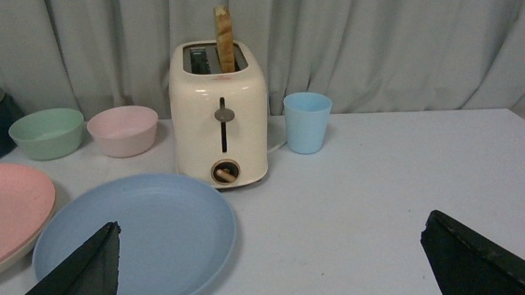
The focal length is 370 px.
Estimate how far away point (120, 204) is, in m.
0.504
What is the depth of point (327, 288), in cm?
39.4
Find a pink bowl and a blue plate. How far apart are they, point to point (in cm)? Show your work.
Pink bowl: pixel (120, 124), depth ≈ 68.0 cm
Blue plate: pixel (177, 222), depth ≈ 47.6 cm
Gap in the image plane ≈ 18.7 cm
Depth gap = 68.0 - 47.6 = 20.4 cm
Total distance = sqrt(gap in the image plane^2 + depth gap^2) = sqrt(18.7^2 + 20.4^2) = 27.7 cm
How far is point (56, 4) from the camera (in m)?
0.601
